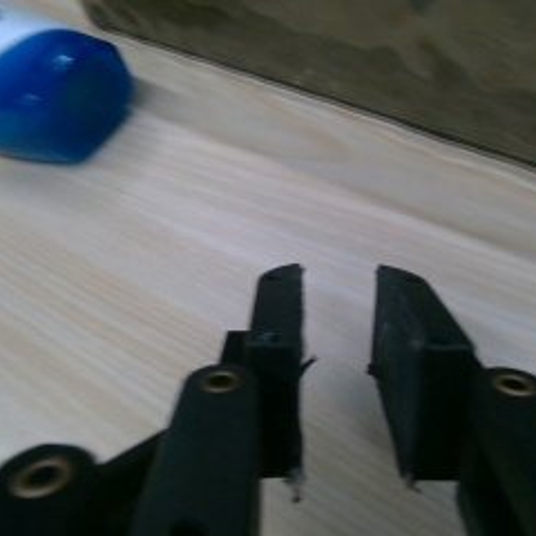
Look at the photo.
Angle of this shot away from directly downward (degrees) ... 31
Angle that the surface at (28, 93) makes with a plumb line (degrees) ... 59
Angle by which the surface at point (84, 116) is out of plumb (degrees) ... 5
